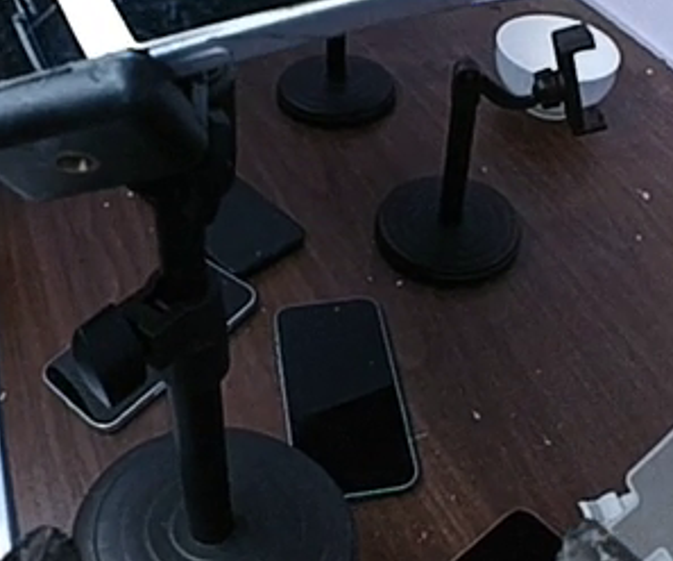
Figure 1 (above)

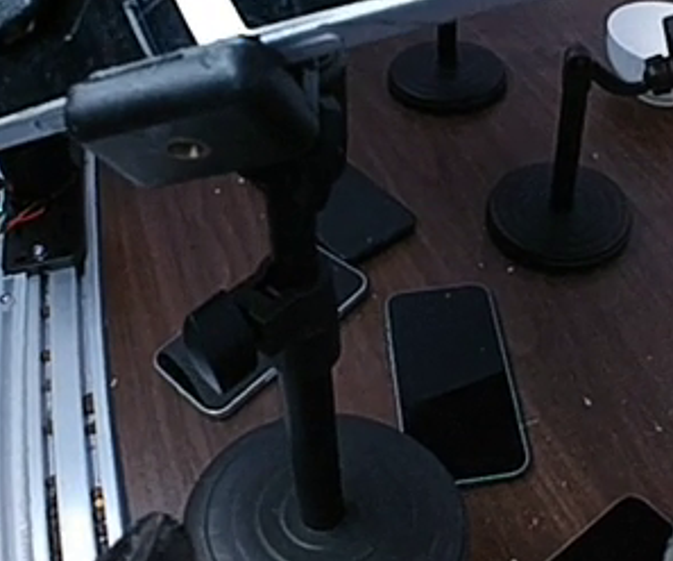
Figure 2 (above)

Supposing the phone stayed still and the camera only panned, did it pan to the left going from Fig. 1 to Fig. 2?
yes

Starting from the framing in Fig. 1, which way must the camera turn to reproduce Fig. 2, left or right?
left

